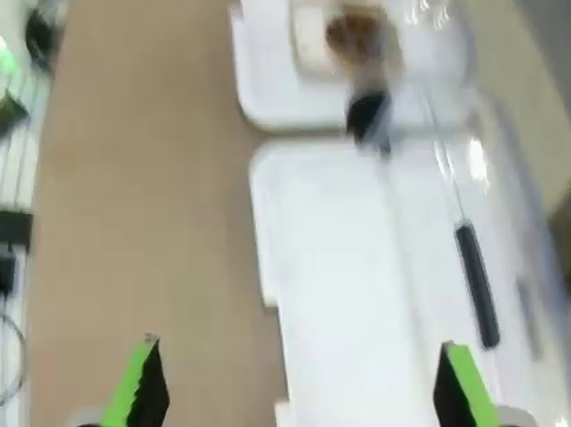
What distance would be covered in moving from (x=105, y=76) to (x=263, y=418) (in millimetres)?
472

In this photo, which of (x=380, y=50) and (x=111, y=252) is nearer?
(x=111, y=252)

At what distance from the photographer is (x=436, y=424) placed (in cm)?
48.0

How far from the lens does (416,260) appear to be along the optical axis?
55.6cm

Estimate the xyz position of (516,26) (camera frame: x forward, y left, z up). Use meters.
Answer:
(1.931, -1.006, 0.813)

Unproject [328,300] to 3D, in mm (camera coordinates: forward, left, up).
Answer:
(528, -46, -92)

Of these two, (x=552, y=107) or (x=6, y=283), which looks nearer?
(x=6, y=283)

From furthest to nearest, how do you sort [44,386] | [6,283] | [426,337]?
1. [6,283]
2. [426,337]
3. [44,386]

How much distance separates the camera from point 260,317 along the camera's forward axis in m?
0.522

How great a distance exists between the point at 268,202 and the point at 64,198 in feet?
0.793

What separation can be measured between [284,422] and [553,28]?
7.638ft

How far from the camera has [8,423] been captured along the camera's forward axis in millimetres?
566

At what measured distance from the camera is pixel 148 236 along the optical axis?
0.546 metres

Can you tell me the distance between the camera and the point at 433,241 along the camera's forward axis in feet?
1.862

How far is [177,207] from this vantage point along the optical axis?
564 millimetres

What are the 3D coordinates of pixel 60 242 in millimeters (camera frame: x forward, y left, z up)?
(530, 255, -32)

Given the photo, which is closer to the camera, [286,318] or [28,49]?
[286,318]

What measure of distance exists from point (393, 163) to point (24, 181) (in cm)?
54.9

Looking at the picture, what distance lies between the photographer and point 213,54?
2.163ft

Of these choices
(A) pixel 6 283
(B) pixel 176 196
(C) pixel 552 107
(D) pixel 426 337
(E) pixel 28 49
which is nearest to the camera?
(D) pixel 426 337

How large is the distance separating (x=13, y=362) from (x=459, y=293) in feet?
1.925

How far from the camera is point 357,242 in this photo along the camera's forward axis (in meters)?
0.558

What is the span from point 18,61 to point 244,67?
1.537 feet
